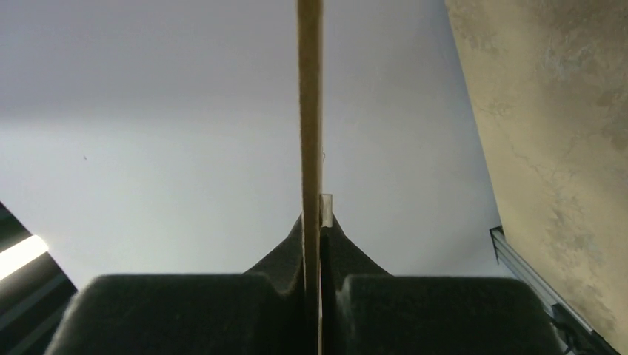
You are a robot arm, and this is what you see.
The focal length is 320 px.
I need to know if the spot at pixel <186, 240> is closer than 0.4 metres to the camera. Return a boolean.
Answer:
False
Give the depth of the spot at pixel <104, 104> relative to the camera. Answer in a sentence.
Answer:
From the lens, the spot at pixel <104, 104> is about 56.4 centimetres away.
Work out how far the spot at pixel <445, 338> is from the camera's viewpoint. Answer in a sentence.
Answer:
From where the picture was taken, the spot at pixel <445, 338> is about 3.0 centimetres away.
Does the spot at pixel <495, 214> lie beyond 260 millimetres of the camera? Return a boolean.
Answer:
True
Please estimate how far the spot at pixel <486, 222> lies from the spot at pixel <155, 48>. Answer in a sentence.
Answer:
In the real scene, the spot at pixel <486, 222> and the spot at pixel <155, 48> are separated by 69.9 centimetres, point to point.
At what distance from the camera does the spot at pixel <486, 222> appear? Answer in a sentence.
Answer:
Measured from the camera, the spot at pixel <486, 222> is 65.8 centimetres away.
